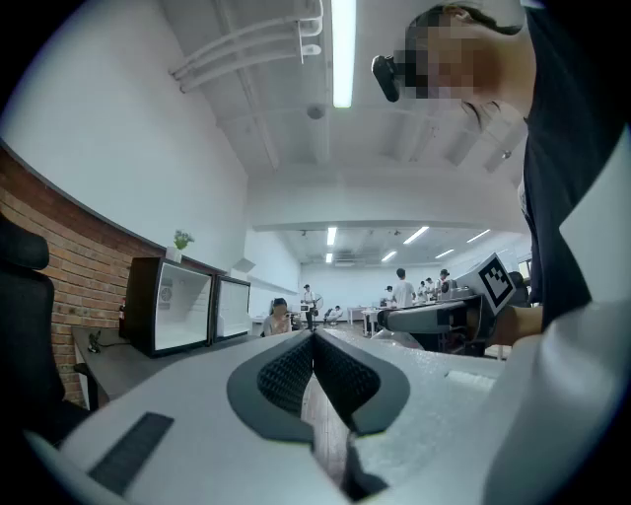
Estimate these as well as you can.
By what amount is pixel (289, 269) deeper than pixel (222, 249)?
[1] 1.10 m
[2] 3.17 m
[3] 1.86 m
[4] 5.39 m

[2] 3.17 m

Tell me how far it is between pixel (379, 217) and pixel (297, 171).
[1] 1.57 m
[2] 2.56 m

[1] 1.57 m

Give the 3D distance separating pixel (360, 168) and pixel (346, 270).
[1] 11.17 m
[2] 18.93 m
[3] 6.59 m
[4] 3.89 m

[4] 3.89 m

